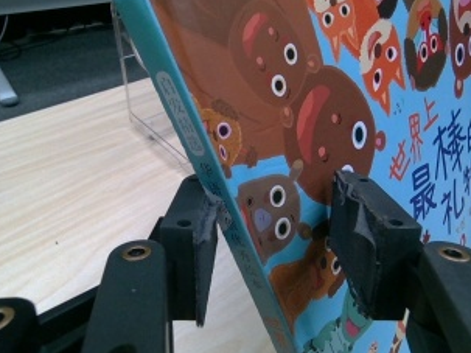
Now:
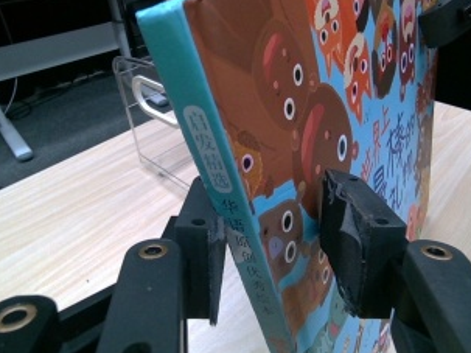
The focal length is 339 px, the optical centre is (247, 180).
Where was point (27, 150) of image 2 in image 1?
[12, 94]
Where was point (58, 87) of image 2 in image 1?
[51, 33]
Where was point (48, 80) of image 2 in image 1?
[43, 23]
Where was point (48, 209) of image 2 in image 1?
[22, 158]
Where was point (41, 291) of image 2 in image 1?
[3, 248]
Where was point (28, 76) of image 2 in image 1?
[20, 16]
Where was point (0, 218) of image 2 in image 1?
out of view
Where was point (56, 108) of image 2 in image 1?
[48, 55]
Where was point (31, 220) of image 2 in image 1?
[2, 168]
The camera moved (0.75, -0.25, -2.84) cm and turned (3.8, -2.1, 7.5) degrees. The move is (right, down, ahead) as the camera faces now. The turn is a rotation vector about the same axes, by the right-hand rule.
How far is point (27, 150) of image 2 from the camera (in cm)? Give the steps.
Match in image 1: (12, 94)
Lens distortion: small
With the camera's turn undone = (12, 94) rotated by (-3.8, 2.1, -7.5) degrees = (25, 149)
Parallax in x = 25 - 27 = -2 px, too small to triangulate
Estimated depth ≈ 148.2 cm
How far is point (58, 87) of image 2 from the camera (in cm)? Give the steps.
Match in image 1: (51, 33)
Lens distortion: small
With the camera's turn undone = (51, 33) rotated by (-3.8, 2.1, -7.5) degrees = (56, 86)
Parallax in x = 56 - 58 = -2 px, too small to triangulate
Estimated depth ≈ 207.5 cm
